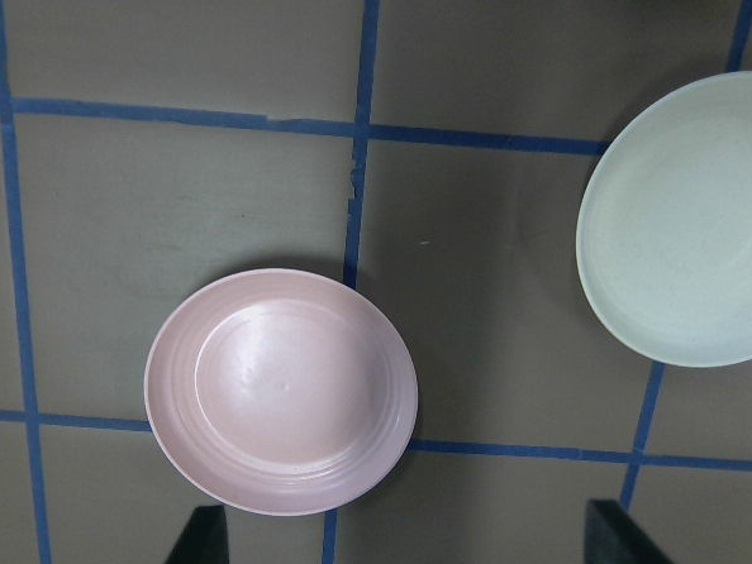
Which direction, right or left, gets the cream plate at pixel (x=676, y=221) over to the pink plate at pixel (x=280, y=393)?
left
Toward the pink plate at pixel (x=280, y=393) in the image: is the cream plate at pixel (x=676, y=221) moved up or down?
down
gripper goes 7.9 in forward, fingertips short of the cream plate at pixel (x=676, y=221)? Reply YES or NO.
YES
